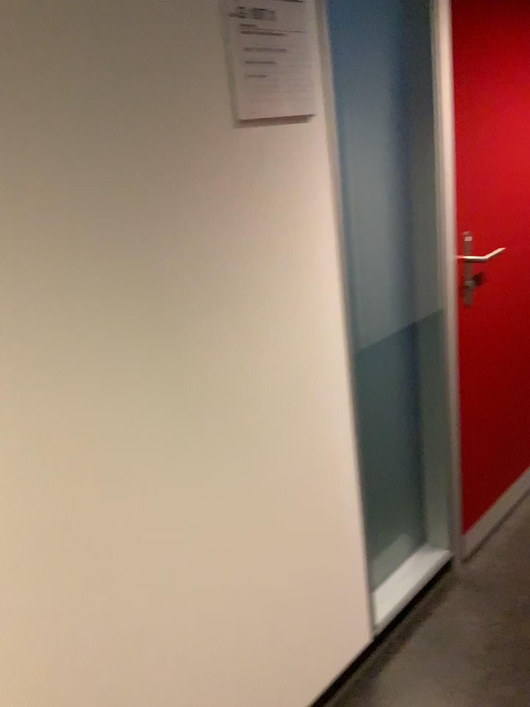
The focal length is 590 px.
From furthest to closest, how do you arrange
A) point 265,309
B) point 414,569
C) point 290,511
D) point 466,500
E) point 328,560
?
point 466,500 → point 414,569 → point 328,560 → point 290,511 → point 265,309

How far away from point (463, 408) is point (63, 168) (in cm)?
157

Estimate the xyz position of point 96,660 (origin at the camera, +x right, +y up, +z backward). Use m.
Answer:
(-0.29, -0.55, -1.04)

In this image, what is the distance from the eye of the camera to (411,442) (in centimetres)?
191

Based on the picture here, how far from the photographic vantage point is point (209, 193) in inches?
42.3

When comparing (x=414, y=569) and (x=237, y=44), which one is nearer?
(x=237, y=44)

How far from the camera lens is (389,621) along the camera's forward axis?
1802 millimetres

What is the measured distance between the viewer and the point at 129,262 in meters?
0.98

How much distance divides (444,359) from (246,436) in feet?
2.76

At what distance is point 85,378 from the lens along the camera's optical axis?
95cm

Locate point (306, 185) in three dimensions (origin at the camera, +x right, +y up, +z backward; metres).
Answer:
(0.09, 0.34, -1.26)

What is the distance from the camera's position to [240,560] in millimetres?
1267

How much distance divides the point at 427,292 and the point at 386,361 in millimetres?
239

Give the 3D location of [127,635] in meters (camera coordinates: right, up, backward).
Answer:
(-0.25, -0.53, -1.08)

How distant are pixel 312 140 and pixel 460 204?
0.73 metres

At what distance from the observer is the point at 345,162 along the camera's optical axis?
1470 millimetres

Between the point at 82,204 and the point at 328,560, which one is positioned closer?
the point at 82,204

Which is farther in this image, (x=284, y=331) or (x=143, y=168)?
(x=284, y=331)

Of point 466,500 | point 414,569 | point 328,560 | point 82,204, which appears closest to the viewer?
point 82,204

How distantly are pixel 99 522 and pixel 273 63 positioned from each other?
0.90m

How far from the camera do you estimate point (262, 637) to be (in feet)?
4.46

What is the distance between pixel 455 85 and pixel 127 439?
1330 mm

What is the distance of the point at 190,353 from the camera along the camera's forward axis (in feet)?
3.60
